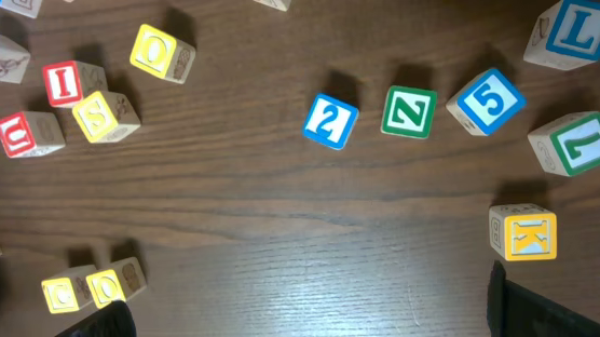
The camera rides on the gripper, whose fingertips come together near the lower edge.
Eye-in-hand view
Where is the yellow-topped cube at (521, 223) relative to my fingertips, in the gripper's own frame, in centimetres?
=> 14.0 centimeters right, 3.8 centimeters down, 12.3 centimeters forward.
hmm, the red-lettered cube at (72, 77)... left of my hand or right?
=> Left.
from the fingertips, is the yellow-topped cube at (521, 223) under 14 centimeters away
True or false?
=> False.
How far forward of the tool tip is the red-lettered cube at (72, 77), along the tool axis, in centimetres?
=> Around 19.9 centimeters.
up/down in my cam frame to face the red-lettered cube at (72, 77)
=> Up.
